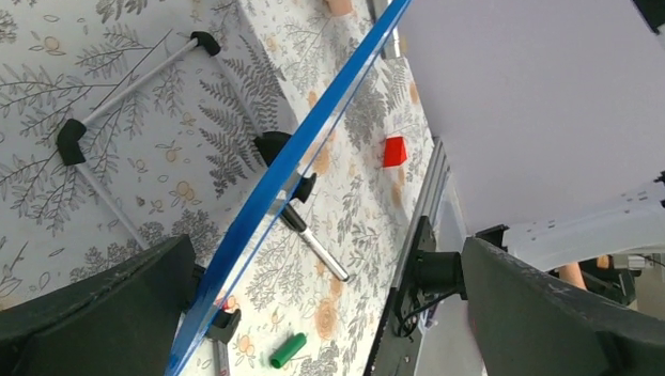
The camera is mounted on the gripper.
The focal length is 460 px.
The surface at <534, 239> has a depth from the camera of 0.59 m.
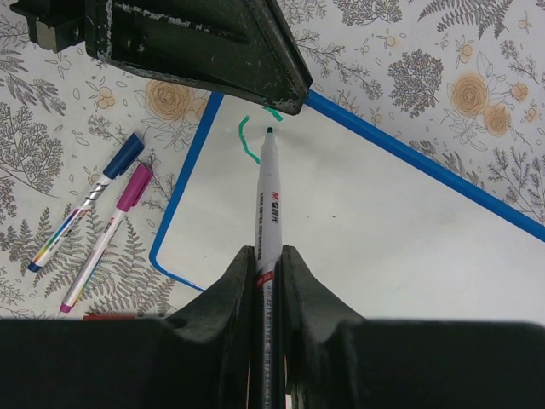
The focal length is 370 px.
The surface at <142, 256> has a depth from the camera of 0.32 m.
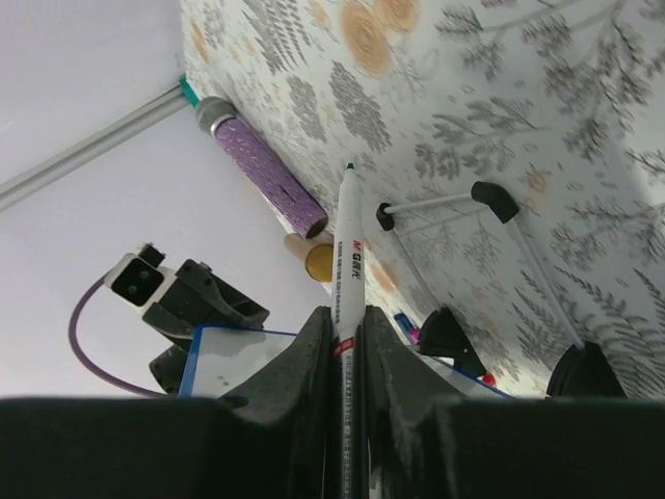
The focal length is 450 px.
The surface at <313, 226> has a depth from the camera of 0.51 m.
